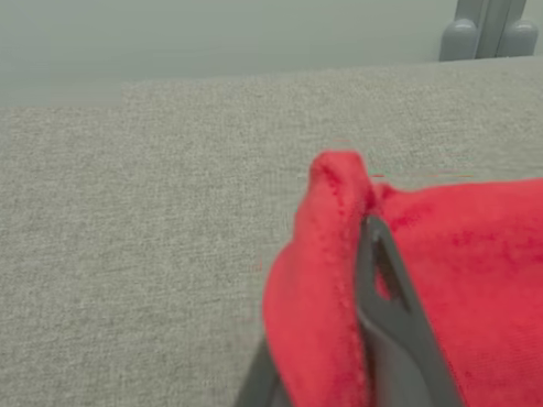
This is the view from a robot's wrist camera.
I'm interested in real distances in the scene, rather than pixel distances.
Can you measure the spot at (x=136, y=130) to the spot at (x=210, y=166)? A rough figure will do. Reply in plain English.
52 millimeters or so.

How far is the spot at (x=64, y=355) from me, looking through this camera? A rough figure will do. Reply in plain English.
Around 181 millimeters.

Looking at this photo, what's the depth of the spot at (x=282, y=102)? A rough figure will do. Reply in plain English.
Roughly 279 millimeters from the viewpoint.

